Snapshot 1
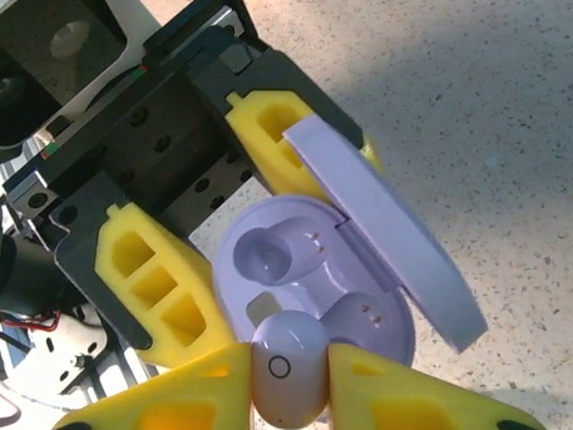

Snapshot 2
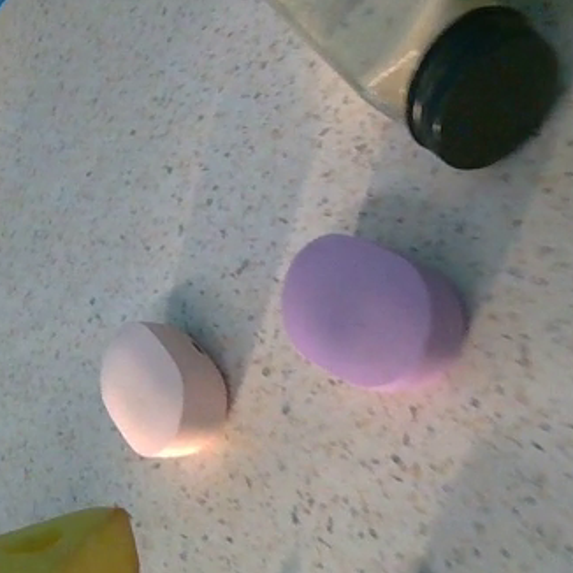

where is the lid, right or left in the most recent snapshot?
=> right
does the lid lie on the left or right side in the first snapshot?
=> right
